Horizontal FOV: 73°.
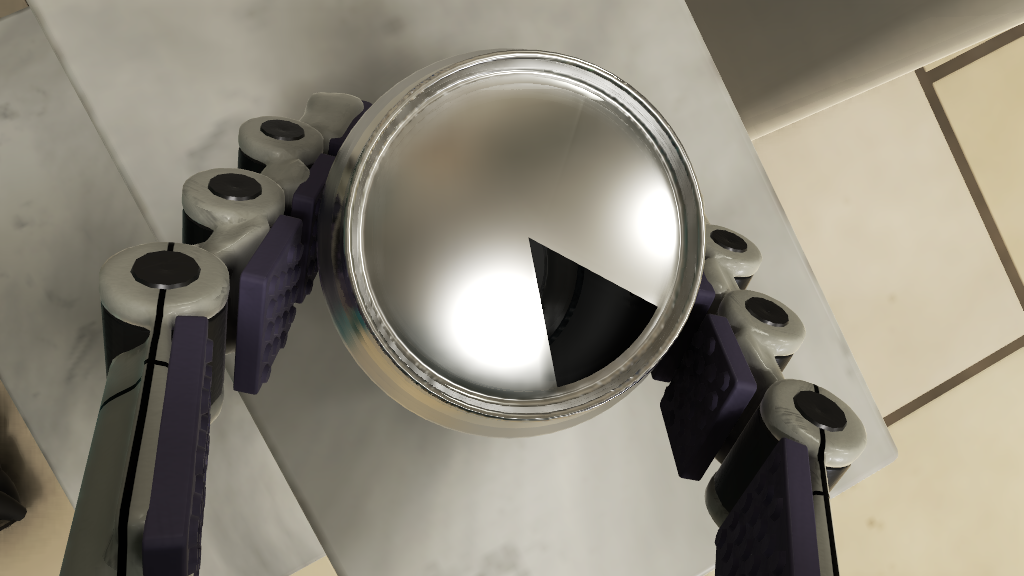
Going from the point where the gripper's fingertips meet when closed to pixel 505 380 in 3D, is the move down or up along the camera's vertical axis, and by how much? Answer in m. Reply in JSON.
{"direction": "down", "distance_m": 0.029}

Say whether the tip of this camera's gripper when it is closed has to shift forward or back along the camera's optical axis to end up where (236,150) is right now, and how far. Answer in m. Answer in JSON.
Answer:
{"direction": "forward", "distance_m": 0.066}

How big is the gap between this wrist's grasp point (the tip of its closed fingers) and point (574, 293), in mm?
65

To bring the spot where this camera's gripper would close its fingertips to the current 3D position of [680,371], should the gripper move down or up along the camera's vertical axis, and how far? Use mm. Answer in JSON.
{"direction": "down", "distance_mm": 30}

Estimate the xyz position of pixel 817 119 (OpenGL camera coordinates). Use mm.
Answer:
(342, 189, -780)

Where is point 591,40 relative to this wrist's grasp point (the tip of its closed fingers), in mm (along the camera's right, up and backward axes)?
(29, 67, -82)

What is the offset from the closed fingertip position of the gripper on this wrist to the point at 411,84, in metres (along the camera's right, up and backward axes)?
(-0.013, 0.017, 0.040)

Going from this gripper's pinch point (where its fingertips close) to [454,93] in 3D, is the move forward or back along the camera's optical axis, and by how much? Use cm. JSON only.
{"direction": "back", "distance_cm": 4.5}

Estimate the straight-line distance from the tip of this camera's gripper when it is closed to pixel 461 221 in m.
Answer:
0.046

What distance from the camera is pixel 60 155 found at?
43.9 centimetres

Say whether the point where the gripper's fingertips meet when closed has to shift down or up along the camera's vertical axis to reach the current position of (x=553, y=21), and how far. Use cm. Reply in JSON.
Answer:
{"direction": "up", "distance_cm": 7.2}

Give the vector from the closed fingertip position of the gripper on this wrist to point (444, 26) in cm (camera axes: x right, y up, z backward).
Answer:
(-1.9, 6.9, -7.5)

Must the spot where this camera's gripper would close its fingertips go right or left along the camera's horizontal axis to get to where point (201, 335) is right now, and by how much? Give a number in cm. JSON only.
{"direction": "left", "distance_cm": 3.4}

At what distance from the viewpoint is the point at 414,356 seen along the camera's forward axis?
0.103 meters

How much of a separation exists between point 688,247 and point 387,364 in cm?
5.0

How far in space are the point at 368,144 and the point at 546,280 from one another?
0.126 metres

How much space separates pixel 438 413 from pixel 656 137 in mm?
55

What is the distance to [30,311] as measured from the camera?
0.436 metres

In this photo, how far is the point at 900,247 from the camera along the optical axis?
79.5 cm

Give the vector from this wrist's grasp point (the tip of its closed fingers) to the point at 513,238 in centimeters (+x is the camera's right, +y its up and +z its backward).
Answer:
(0.2, -0.8, 4.5)
